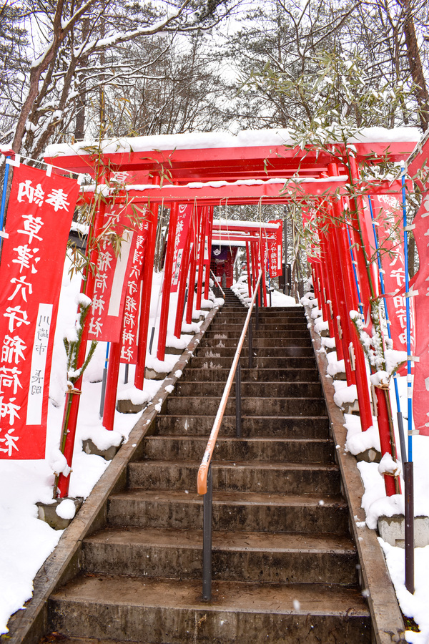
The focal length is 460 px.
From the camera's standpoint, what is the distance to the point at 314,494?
439 centimetres

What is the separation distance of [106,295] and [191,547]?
8.36 feet

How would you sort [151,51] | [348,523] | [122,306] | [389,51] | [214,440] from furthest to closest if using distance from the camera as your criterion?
[151,51] > [389,51] > [122,306] > [348,523] > [214,440]

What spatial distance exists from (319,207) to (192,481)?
292 centimetres

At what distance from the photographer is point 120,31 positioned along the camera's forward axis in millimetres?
7988

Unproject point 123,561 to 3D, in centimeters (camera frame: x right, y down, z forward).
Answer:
(-74, 195, 374)

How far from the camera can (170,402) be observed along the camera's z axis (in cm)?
603

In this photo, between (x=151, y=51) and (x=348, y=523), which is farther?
(x=151, y=51)

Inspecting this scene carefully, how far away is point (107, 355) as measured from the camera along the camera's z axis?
5.89 m

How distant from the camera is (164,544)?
12.2 feet

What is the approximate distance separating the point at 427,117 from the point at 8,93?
795 cm

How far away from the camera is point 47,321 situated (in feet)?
12.3

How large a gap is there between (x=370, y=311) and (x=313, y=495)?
1.91 metres

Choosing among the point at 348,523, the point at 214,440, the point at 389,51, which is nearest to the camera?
the point at 214,440

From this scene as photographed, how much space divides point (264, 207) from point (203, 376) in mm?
16986

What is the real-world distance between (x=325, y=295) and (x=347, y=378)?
317 centimetres

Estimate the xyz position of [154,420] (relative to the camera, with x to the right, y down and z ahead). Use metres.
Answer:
(-0.74, 1.20, 5.59)

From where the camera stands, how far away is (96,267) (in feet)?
15.2

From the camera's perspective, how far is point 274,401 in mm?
5754

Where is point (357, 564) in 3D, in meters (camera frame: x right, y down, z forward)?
(1.10, 1.85, 3.50)

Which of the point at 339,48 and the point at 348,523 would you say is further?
the point at 339,48

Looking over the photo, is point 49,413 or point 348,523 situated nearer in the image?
point 348,523

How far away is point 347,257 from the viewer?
16.5ft
